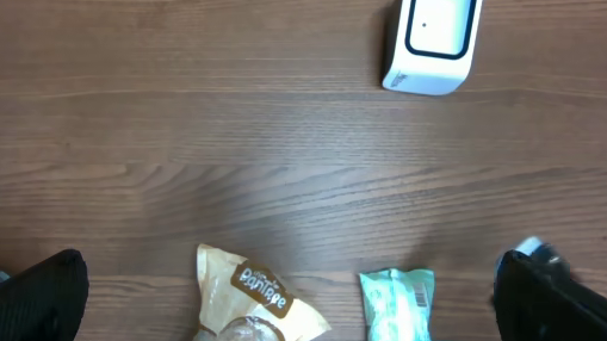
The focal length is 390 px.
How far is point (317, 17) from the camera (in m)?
0.502
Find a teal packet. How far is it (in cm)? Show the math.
Pixel: (398, 291)
Edges: (365, 308), (431, 308)
Size in pixels = 431 - 365 = 66 px
Real size ~ 7.3 cm
Distance = focal length * real size / size in pixels = 390 * 7.3 / 66 = 43.1 cm
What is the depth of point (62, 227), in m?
0.435
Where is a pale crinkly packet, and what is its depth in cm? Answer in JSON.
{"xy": [255, 317], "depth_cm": 38.1}
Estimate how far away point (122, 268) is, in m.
0.430
